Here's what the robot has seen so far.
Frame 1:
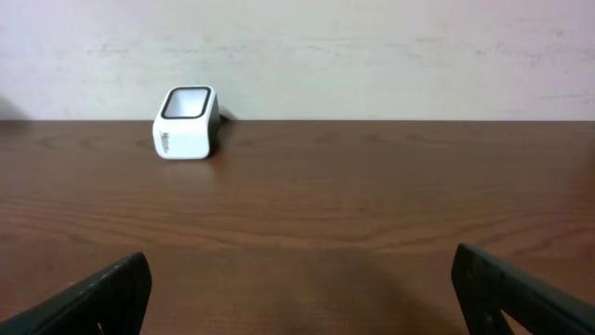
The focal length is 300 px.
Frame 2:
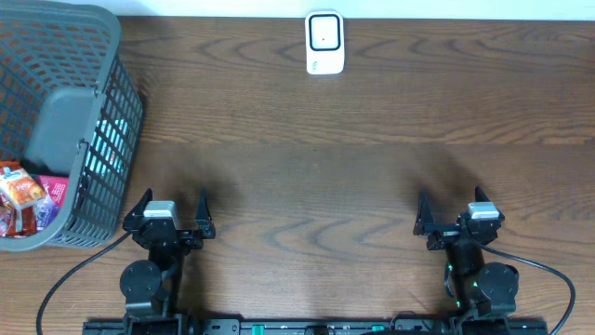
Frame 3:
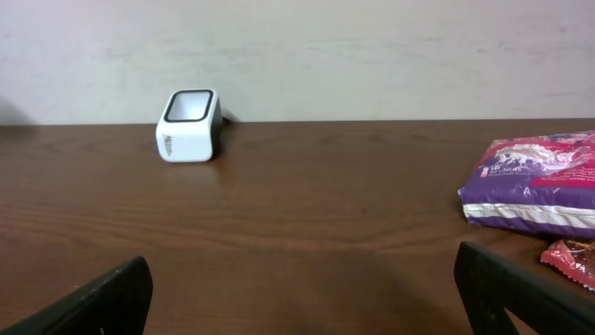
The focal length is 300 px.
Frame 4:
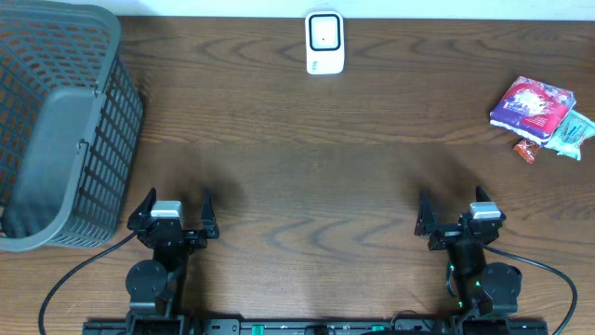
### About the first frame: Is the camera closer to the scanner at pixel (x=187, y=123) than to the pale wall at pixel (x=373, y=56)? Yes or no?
yes

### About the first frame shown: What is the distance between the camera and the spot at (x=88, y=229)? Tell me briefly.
357 millimetres, roughly.

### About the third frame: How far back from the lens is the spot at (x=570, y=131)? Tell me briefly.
Somewhere near 529 millimetres.

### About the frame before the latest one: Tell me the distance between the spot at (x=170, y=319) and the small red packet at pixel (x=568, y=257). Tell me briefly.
Around 365 millimetres, point to point.

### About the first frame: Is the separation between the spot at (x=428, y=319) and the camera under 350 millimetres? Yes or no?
yes

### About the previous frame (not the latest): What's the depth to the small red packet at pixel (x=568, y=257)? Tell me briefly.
Depth: 276 millimetres.

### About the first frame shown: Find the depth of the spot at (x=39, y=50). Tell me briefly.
About 571 millimetres from the camera.

